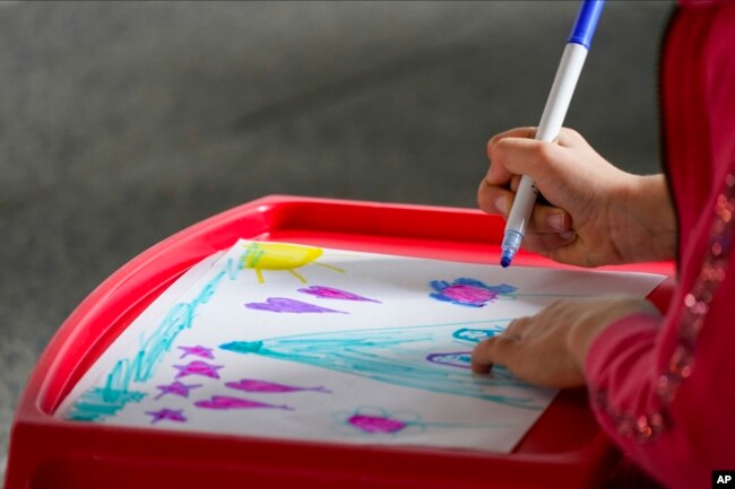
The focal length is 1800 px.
Q: checking depth order, the point at (701, 367) or the point at (114, 361) nearer the camera?
A: That's the point at (701, 367).
Q: What's the depth of the point at (475, 407) in this frame? Give it in cm.
A: Roughly 77.4 centimeters from the viewpoint.
Q: What distance is the white paper at (331, 349) from the camera at? Give it in cm.
A: It's 83.8 centimeters away.
